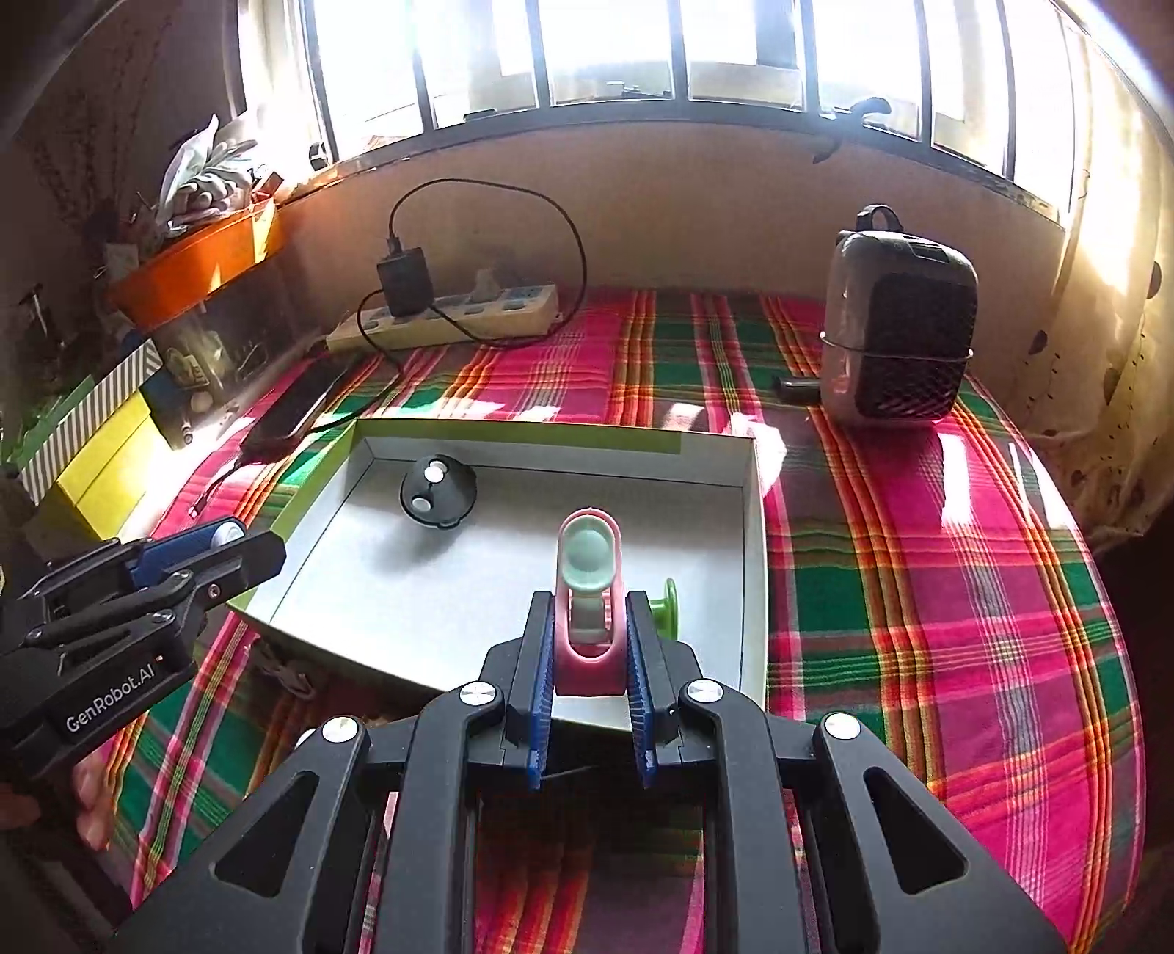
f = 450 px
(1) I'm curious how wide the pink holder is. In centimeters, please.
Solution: 1.8 cm
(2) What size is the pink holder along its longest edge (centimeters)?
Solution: 5.0 cm
